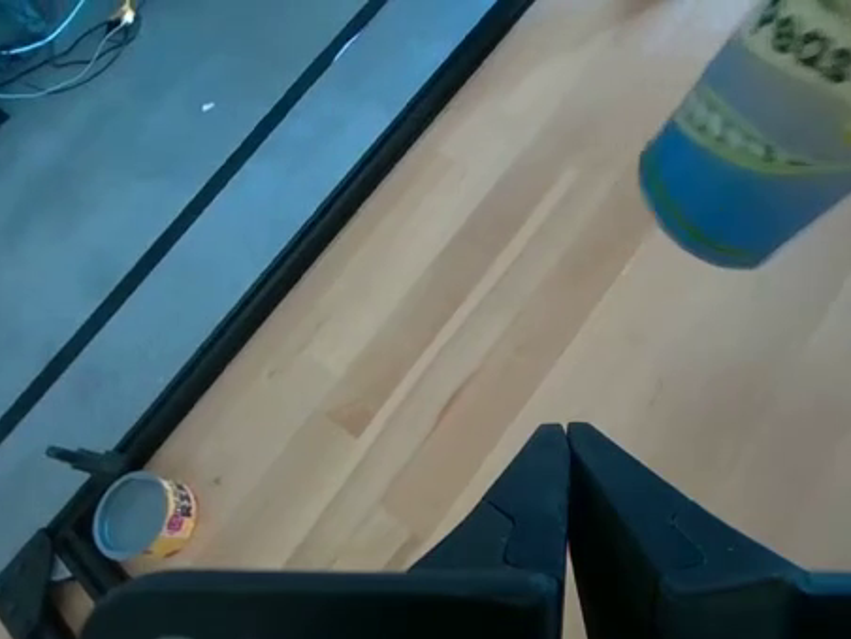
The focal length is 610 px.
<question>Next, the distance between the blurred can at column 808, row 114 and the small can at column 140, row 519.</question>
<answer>19.6 inches.</answer>
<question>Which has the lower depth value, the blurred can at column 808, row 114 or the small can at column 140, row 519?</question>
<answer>The blurred can.</answer>
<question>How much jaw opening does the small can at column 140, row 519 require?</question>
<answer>2.9 inches.</answer>
